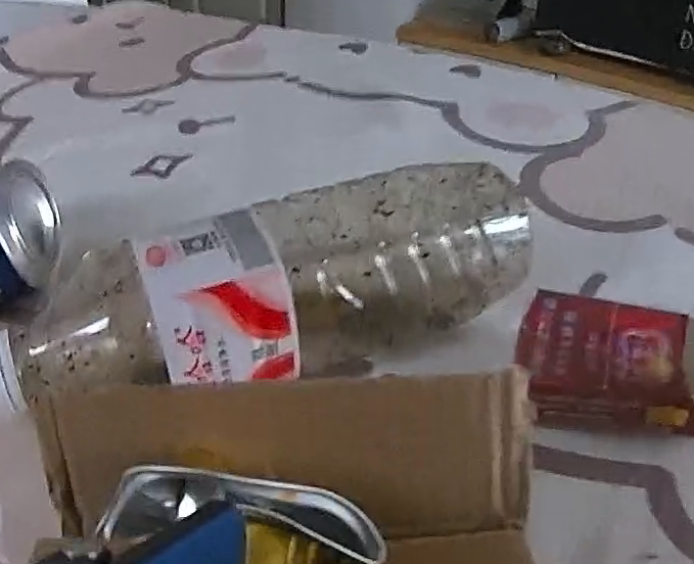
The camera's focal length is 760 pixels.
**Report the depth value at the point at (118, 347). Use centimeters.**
Approximately 25.2 cm.

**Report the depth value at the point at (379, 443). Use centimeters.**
Approximately 14.7 cm.

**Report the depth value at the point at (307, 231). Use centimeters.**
Approximately 27.4 cm.

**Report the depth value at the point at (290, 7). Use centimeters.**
Approximately 235.7 cm.

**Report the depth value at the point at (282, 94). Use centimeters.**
Approximately 52.3 cm.

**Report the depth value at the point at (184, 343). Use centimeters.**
Approximately 25.3 cm.

